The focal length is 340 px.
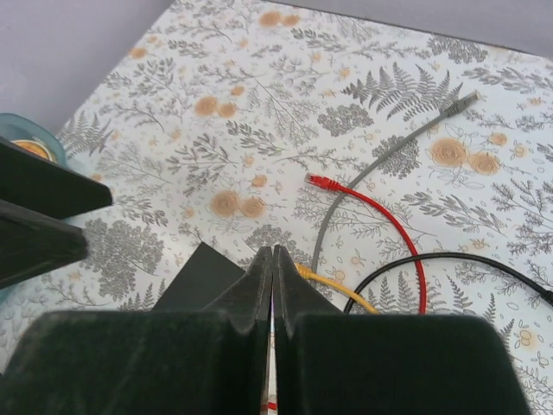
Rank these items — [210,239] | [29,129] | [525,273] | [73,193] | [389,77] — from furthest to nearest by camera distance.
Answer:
[29,129] > [389,77] > [210,239] > [525,273] > [73,193]

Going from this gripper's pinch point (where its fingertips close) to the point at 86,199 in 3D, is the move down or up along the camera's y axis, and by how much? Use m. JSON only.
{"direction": "up", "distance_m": 0.027}

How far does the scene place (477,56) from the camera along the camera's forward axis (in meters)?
0.456

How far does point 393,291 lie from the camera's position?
0.361 metres

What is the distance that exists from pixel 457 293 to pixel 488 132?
0.203 metres

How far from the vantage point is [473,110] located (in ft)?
1.394

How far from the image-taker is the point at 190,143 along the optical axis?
51.6 centimetres

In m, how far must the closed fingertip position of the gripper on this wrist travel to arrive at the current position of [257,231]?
0.280

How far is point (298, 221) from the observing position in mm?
420

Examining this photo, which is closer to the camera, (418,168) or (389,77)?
(418,168)

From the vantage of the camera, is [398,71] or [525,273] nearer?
[525,273]

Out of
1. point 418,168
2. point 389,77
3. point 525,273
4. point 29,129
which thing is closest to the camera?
point 525,273

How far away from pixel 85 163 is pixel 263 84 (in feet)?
1.042

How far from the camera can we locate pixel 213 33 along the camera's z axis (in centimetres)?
61.2

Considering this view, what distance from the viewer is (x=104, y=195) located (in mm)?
216

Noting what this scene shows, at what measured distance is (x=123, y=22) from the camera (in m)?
0.670

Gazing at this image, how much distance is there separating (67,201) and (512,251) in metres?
0.403

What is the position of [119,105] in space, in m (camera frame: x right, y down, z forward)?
(-0.276, -0.185, 0.592)

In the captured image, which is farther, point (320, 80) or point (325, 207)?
point (320, 80)

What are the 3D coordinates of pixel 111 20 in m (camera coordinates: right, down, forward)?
(-0.320, -0.370, 0.650)

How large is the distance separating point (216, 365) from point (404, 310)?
1.163 feet

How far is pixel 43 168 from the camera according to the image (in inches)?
7.88

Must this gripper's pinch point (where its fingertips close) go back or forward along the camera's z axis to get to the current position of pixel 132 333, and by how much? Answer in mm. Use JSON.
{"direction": "back", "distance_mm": 116}

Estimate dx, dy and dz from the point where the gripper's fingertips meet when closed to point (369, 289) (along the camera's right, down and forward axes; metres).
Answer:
(0.102, 0.065, 0.218)

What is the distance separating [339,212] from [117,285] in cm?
30.2

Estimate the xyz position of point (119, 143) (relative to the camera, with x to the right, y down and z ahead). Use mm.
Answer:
(-257, -110, 552)

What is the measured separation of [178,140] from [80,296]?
0.259 meters
